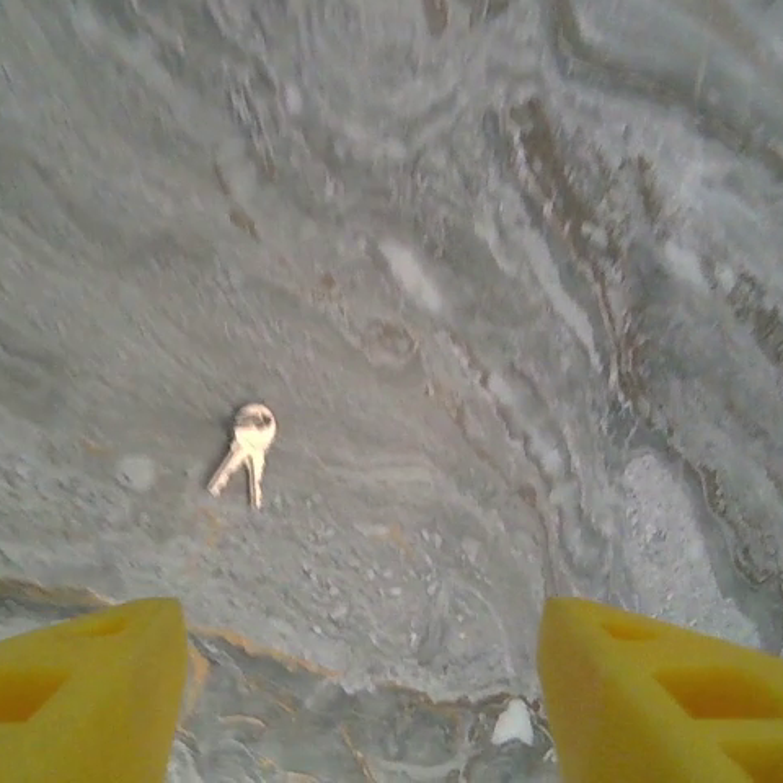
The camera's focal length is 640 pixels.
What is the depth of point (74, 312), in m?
0.173
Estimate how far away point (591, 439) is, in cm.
27.1
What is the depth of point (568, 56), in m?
0.263
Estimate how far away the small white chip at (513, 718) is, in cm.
25.3
